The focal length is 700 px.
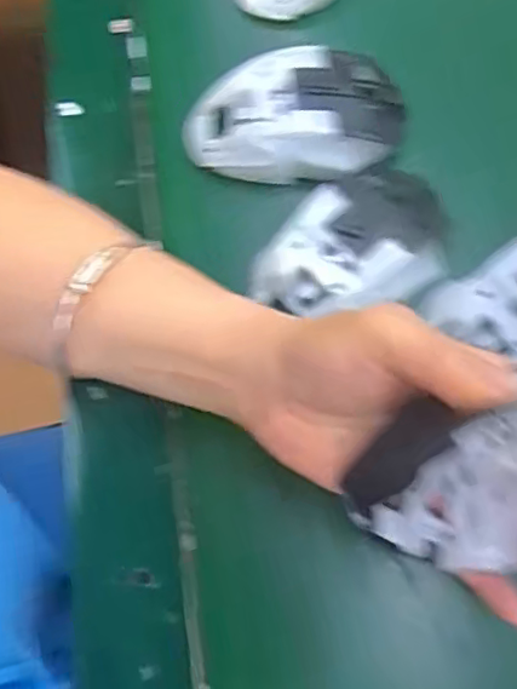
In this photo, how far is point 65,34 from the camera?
0.41m

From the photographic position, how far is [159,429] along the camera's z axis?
13.24 inches

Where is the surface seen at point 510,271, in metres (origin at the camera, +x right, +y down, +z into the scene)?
(0.116, -0.033, 0.312)

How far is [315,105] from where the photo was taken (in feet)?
1.13

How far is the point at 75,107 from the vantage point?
39.4 cm

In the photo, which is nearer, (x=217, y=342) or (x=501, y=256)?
(x=217, y=342)

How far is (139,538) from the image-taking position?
330 mm

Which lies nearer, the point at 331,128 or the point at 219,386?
the point at 219,386

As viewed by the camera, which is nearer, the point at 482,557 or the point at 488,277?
the point at 482,557

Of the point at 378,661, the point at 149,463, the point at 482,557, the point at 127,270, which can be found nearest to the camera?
the point at 482,557

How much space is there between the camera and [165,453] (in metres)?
0.33

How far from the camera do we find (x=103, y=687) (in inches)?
12.55

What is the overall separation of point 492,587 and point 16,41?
798mm

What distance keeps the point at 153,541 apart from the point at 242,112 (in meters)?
0.21

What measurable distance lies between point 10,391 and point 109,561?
0.58 meters

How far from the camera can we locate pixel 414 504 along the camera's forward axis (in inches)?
10.86

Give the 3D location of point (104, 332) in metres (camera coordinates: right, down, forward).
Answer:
(-0.063, -0.006, 0.298)

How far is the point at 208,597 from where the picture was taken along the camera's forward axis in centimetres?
45.4

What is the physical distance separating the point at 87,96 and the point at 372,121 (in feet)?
0.54

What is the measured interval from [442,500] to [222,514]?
214 millimetres

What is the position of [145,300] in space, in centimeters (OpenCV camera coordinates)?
(-4.6, -1.9, 29.3)

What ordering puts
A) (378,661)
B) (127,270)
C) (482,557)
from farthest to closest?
1. (378,661)
2. (127,270)
3. (482,557)

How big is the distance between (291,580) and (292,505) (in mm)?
45
